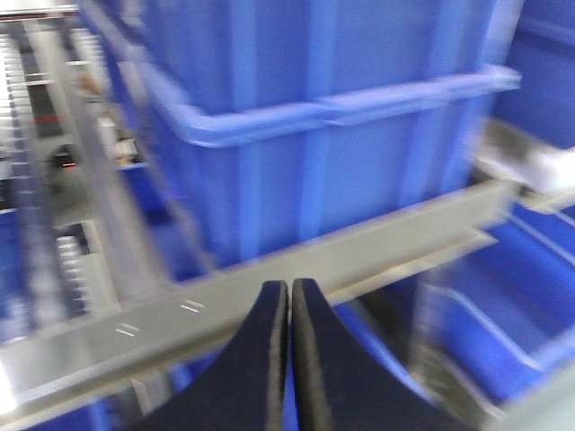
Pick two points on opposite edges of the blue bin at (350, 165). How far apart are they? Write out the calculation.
Physical span: about 39.0 cm
Edges: (159, 164), (468, 167)
Span in the image = sqrt((468 - 159)^2 + (167 - 164)^2) = 309 px
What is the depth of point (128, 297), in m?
0.410
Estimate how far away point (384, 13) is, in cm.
39.8
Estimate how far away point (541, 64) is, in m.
0.613
